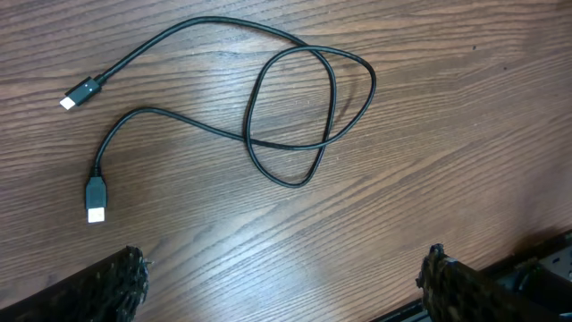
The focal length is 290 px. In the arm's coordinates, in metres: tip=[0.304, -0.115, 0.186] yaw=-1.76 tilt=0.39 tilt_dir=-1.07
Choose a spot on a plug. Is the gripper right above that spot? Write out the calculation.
Plug: pixel (96, 188)
Where the gripper would land: (223, 155)
Gap right in the image ≈ -0.107 m
Gap up in the image ≈ -0.021 m
Image right, in the arm's axes = (cos(yaw), sin(yaw)) = (cos(-1.76), sin(-1.76)) = (-0.188, -0.982)
Image up, in the arm's axes = (-sin(yaw), cos(yaw)) = (0.982, -0.188)
Move = gap right * image right + gap up * image up = -0.107 * (-0.188, -0.982) + (-0.021) * (0.982, -0.188) = (-0.001, 0.109) m
Goal = tip + move = (0.304, -0.115) + (-0.001, 0.109) = (0.303, -0.006) m
Distance to move = sqrt((-0.001)^2 + 0.109^2) = 0.109 m
Lined up (within 0.02 m)? 0.109 >= 0.02, so no
